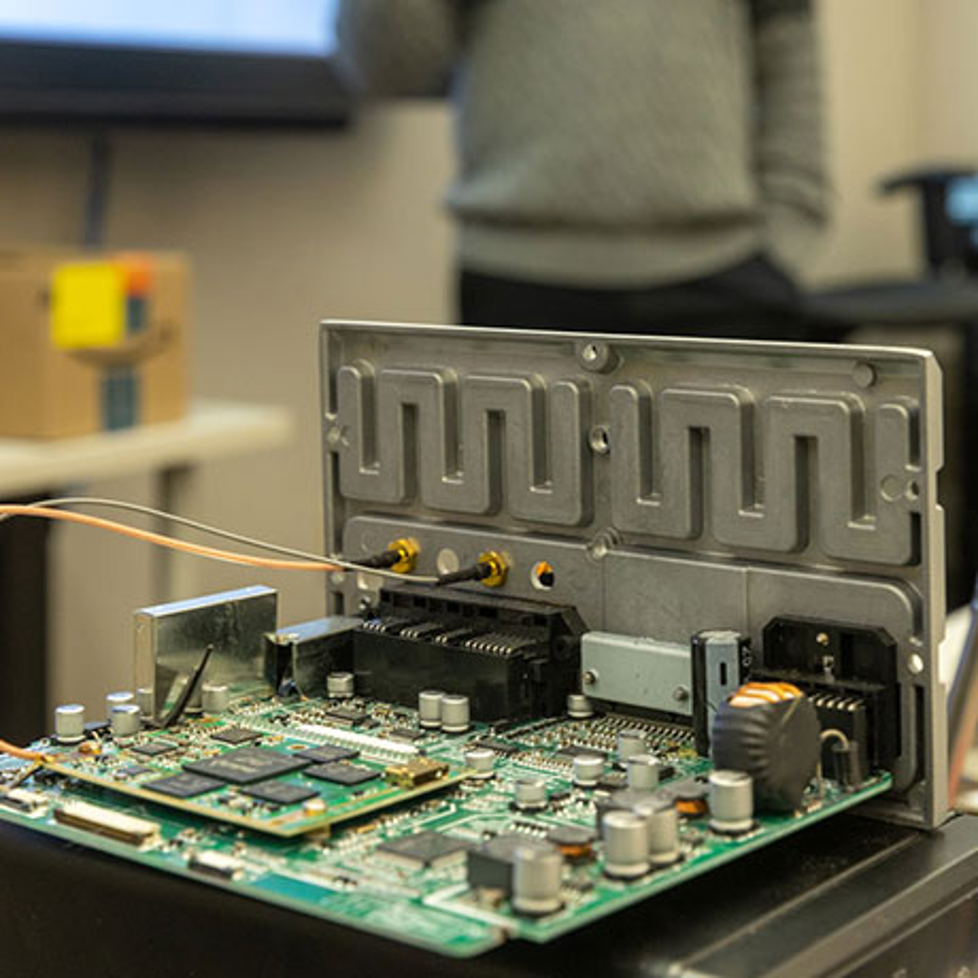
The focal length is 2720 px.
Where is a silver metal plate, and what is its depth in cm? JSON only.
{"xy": [658, 485], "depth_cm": 59.4}
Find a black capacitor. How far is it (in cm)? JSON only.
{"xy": [715, 677], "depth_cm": 57.1}
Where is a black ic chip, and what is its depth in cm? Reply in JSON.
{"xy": [247, 766], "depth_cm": 55.8}
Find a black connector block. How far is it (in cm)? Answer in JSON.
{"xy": [470, 651], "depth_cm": 60.5}
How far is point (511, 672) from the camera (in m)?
0.598
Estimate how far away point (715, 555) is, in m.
0.589
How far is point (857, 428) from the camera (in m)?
0.559
